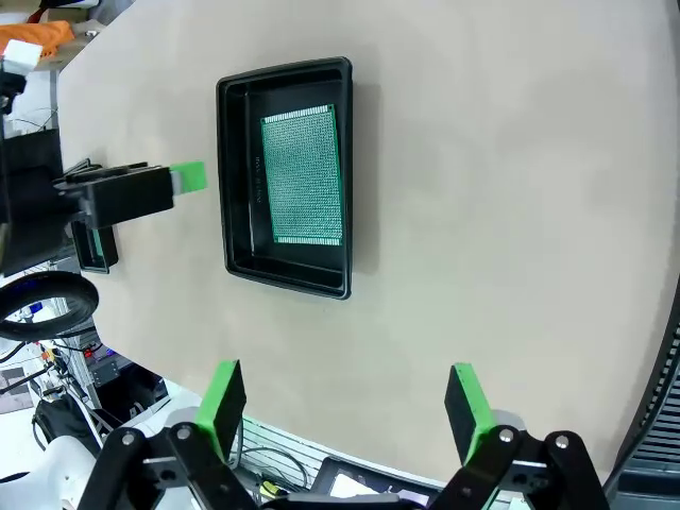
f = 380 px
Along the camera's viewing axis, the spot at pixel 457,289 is 289 millimeters out.
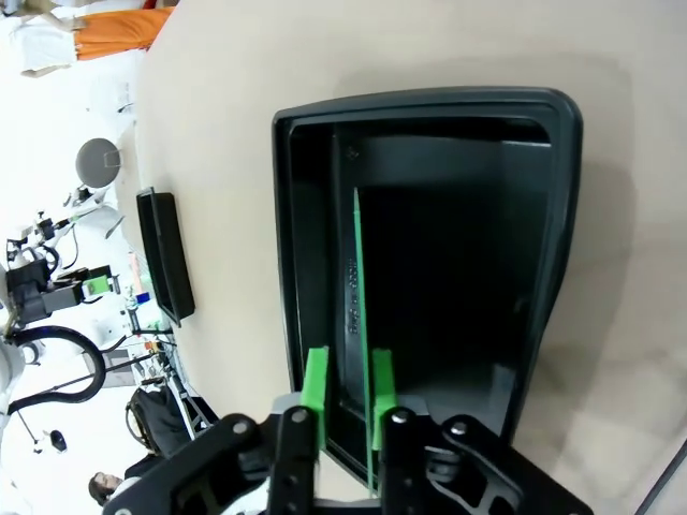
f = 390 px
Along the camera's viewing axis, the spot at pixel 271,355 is 328 millimeters out.
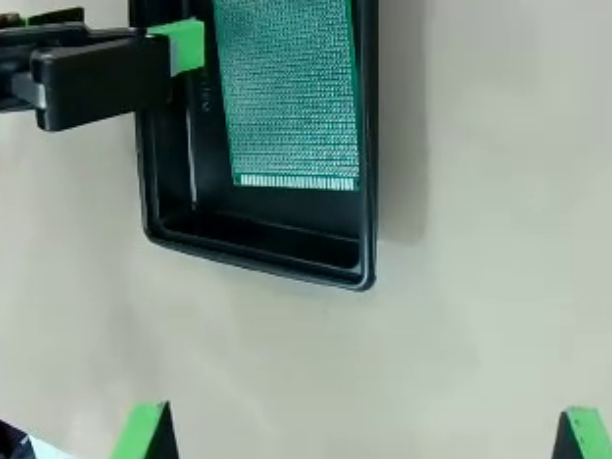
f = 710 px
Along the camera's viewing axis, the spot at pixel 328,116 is 326 millimeters out.
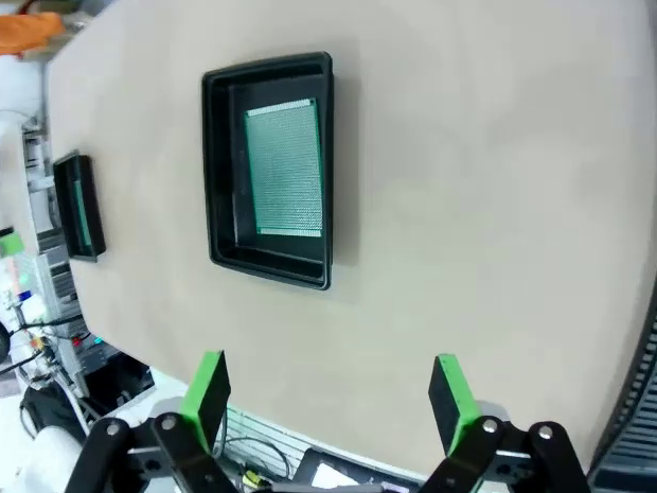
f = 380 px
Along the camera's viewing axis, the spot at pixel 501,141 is 240 millimeters out.
